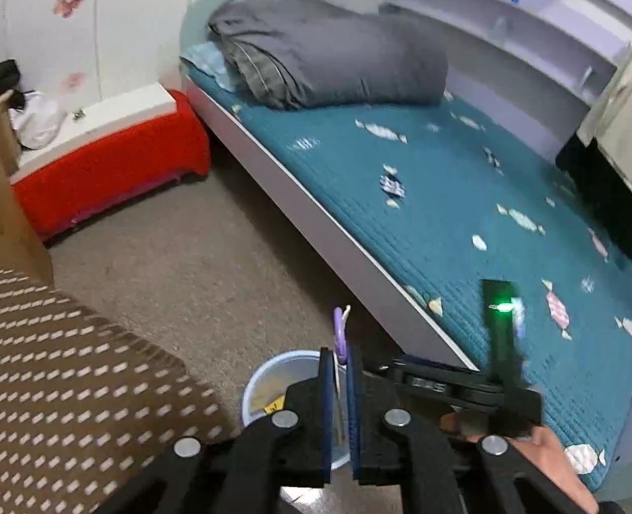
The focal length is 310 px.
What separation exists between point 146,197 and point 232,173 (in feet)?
1.307

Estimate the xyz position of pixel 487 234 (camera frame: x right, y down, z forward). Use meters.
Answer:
(0.416, -0.060, 0.683)

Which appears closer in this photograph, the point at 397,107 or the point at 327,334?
the point at 327,334

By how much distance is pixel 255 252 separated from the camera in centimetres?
108.8

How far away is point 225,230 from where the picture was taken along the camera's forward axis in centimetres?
113.2

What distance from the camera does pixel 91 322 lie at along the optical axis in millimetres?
142

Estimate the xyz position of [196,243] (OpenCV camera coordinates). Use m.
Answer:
(-0.431, -0.053, 1.074)

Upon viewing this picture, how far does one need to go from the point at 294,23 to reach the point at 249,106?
369 millimetres

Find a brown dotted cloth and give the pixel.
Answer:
(53, 371)

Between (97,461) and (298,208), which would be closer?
(97,461)

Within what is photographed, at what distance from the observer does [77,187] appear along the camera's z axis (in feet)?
2.856

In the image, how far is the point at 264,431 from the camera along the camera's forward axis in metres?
0.072

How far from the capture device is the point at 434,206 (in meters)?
0.714

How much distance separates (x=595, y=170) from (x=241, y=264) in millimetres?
1344

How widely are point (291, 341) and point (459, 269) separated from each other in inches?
20.85

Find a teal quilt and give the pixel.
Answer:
(461, 203)

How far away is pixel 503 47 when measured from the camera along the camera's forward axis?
1000mm

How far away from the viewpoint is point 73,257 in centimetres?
94.0

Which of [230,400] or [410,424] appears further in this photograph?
[230,400]
